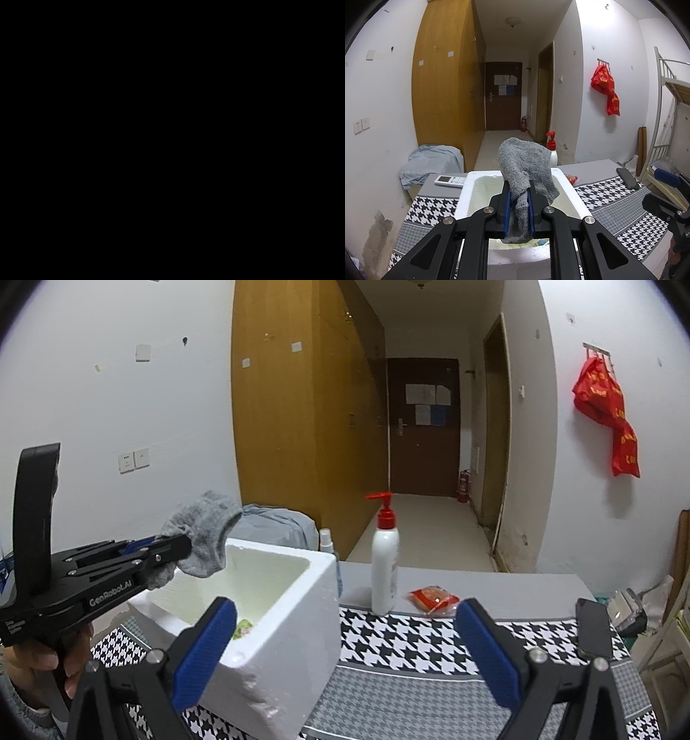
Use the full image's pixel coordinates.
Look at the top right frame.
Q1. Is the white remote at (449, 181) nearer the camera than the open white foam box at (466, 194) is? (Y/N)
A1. N.

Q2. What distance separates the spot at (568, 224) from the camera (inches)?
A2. 2.5 inches.

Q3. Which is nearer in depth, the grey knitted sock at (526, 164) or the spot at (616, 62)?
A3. The grey knitted sock at (526, 164).

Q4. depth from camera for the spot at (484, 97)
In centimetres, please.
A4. 351.0 centimetres.

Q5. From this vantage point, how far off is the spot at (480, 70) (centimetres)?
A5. 240.3 centimetres.

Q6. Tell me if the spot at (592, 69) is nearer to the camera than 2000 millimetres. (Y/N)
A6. Y.

